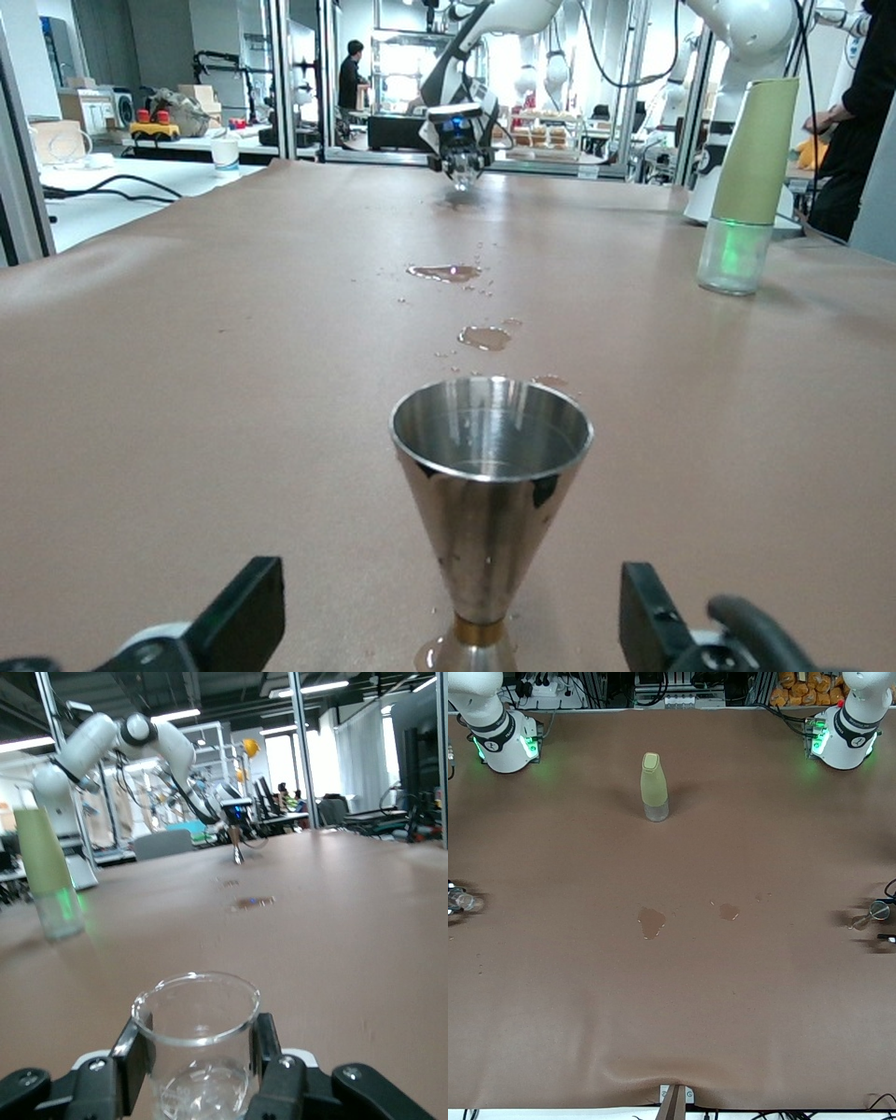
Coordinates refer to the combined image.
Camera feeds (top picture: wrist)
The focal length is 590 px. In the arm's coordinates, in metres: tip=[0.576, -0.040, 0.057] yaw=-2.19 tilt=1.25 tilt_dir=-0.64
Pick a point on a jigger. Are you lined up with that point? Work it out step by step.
Jigger: pixel (487, 530)
Going straight down, the gripper lands at: (451, 625)
Gap right in the image ~ 0.008 m
Gap up in the image ~ -0.024 m (as if seen from straight overhead; perspective puts the point's pixel above the landing spot)
Image right, in the arm's axes = (cos(yaw), sin(yaw)) = (cos(-2.19), sin(-2.19)) = (-0.580, -0.814)
Image up, in the arm's axes = (-sin(yaw), cos(yaw)) = (0.814, -0.580)
Move = gap right * image right + gap up * image up = 0.008 * (-0.580, -0.814) + (-0.024) * (0.814, -0.580) = (-0.024, 0.007) m
Goal = tip + move = (0.576, -0.040) + (-0.024, 0.007) = (0.552, -0.033) m
Distance to move = sqrt((-0.024)**2 + 0.007**2) = 0.025 m
Lined up (within 0.02 m)? 0.025 >= 0.02, so no
